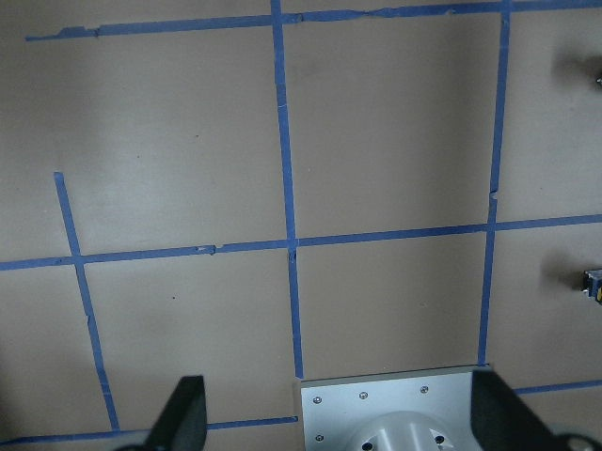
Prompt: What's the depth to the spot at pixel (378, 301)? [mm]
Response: That's 541mm.

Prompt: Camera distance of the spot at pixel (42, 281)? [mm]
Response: Approximately 507mm.

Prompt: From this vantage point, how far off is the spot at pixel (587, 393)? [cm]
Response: It's 60.3cm away.

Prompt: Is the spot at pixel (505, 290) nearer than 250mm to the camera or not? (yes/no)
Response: No.

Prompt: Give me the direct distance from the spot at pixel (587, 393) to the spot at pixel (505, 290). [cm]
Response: About 21.4cm, straight-line.

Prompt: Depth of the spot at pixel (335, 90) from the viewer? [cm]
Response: 46.4cm, roughly.

